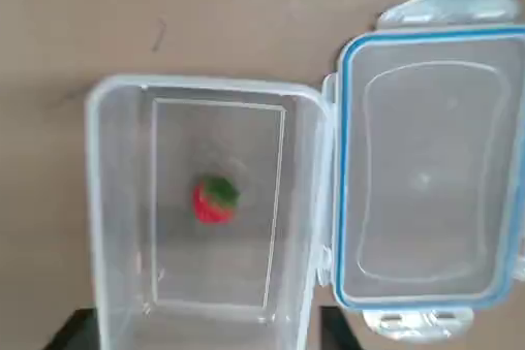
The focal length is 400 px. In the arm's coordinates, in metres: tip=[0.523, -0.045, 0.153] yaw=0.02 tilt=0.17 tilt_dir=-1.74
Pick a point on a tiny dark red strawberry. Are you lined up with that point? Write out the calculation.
Tiny dark red strawberry: at (213, 198)
Where the gripper would land: (228, 197)
Offset right in the image ≈ -0.010 m
Offset up in the image ≈ -0.001 m
Image right, in the arm's axes = (cos(yaw), sin(yaw)) = (cos(0.02), sin(0.02)) = (1.000, 0.020)
Image up, in the arm's axes = (-sin(yaw), cos(yaw)) = (-0.020, 1.000)
Move = offset right × image right + offset up × image up = -0.010 × (1.000, 0.020) + (-0.001) × (-0.020, 1.000) = (-0.010, -0.001) m
Goal = tip + move = (0.523, -0.045) + (-0.010, -0.001) = (0.513, -0.046) m
Length of the move = √((-0.010)² + (-0.001)²) = 0.010 m
Lined up (within 0.02 m)? 0.010 < 0.02, so yes
